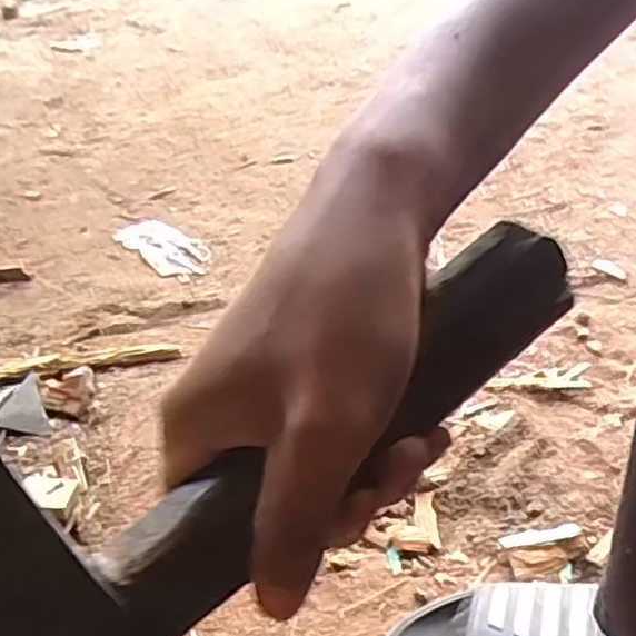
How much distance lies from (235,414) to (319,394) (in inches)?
1.15

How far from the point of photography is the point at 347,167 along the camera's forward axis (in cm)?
20.2

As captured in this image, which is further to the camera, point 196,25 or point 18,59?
point 196,25

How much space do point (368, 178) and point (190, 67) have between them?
3.489 ft

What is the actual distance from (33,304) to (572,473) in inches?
21.65

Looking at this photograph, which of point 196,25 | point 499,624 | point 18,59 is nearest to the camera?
point 499,624

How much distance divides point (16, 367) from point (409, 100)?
56.9 centimetres

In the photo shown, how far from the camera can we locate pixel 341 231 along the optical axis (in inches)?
7.65

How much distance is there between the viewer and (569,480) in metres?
0.558

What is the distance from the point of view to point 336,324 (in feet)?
0.606

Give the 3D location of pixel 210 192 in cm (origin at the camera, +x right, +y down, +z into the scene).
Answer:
(-13.2, -15.1, 91.3)

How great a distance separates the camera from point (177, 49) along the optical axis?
124.0 cm

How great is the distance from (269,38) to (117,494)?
0.925 meters

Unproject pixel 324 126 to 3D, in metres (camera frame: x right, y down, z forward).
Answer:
(0.008, -0.257, 1.021)

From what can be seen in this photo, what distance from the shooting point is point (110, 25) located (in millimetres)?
1343

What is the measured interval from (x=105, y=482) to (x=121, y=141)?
1.881 feet

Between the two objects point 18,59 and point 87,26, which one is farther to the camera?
point 87,26

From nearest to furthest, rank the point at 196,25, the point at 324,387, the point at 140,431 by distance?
the point at 324,387, the point at 140,431, the point at 196,25

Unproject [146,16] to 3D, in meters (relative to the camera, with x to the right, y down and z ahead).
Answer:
(-0.313, -0.543, 1.383)

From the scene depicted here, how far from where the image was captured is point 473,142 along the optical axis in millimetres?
241

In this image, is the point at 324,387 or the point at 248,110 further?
the point at 248,110

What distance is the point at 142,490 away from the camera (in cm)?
56.9

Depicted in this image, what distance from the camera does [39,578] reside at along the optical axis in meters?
0.170
